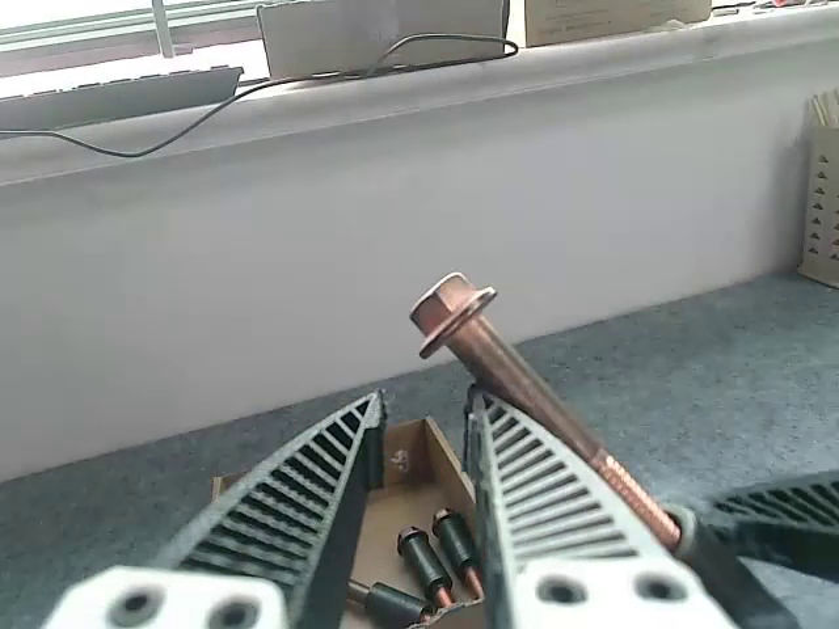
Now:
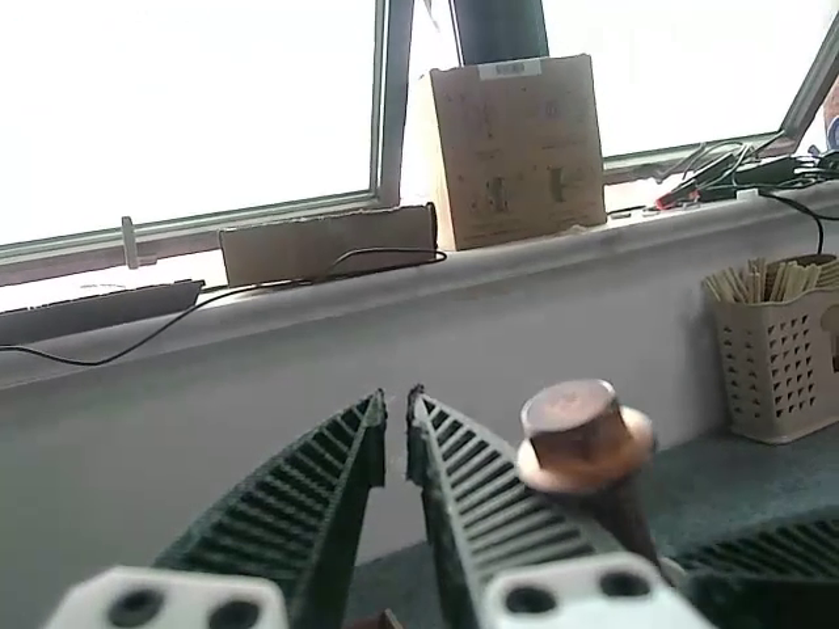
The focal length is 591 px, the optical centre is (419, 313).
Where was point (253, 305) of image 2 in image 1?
[296, 100]
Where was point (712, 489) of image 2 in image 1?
[771, 329]
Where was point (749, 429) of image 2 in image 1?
[822, 270]
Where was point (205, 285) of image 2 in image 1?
[243, 73]
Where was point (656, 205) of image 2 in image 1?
[771, 1]
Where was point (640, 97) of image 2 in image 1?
out of view
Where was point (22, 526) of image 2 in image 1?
[78, 315]
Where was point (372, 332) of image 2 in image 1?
[426, 139]
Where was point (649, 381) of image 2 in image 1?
[723, 213]
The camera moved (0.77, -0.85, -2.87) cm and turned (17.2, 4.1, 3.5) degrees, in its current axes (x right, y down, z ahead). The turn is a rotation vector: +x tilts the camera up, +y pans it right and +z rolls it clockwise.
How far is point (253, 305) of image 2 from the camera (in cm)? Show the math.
Same point in image 1: (296, 100)
Lens distortion: small
Without the rotation = (296, 100) rotated by (-17.2, -4.1, -3.5) degrees = (252, 293)
Shift in y = 293 - 305 = -12 px
Pixels from centre = 293 - 313 = -20 px
Depth = (focal length * move down - pixels from centre * move ahead) / shift = (591 * (-0.85) - (-20) * (-2.87)) / (-12) = (-502.35 - 57.4) / (-12) = -559.75 / (-12) = 46.6 cm
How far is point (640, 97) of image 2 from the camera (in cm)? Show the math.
Same point in image 1: out of view, so can't triangulate
Estimated depth ~ 103.0 cm
